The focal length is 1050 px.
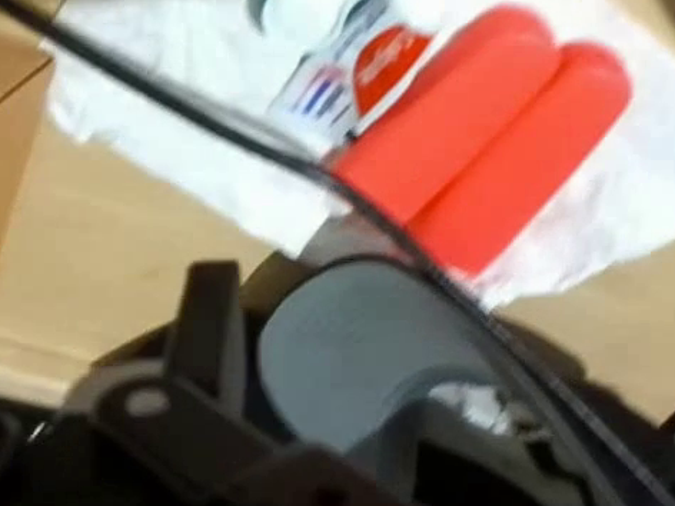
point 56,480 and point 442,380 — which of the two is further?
point 442,380

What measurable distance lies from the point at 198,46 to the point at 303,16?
0.150 feet

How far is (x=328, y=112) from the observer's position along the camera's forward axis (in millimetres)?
416

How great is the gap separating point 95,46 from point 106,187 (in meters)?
0.075

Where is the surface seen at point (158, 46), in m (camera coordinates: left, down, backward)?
(0.068, -0.079, -0.395)

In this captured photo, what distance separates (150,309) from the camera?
0.507 meters

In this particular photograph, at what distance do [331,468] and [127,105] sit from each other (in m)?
0.338

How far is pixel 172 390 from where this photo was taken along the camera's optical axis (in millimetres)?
118

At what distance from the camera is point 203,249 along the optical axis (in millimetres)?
479

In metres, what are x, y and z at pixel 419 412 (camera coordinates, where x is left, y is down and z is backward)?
(-0.040, 0.077, -0.513)

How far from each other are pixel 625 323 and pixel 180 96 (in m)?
0.252

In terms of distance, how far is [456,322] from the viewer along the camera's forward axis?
466 mm

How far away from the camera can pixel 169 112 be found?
1.371 feet

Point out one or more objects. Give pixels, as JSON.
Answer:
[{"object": "black cable", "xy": [173, 97]}]

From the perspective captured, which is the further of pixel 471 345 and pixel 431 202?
pixel 471 345

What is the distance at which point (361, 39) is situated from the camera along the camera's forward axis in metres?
0.383

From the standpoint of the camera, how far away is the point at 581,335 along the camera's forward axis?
528 mm

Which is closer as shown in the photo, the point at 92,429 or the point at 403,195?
the point at 92,429
